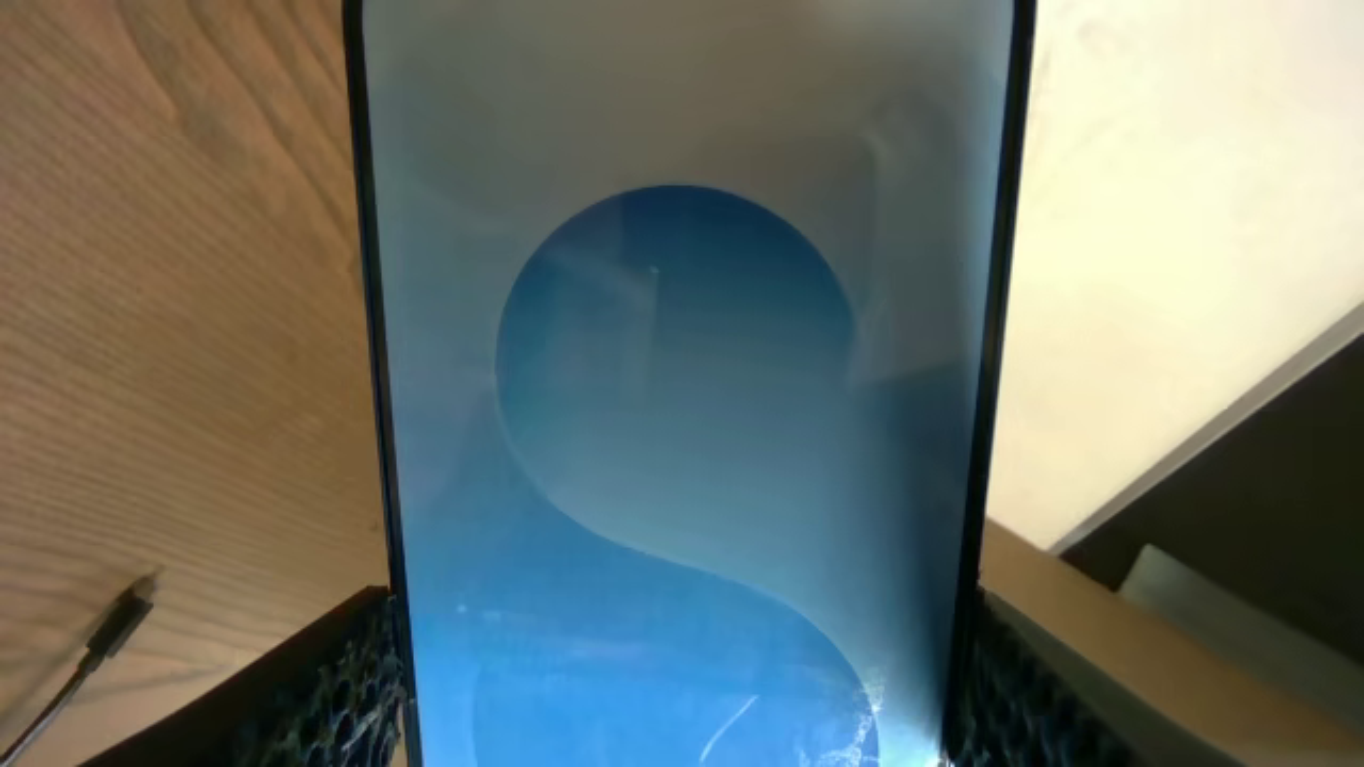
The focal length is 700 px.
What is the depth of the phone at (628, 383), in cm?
8.6
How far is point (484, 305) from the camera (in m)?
0.082
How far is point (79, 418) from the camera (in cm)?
23.1
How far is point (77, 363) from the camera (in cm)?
22.2
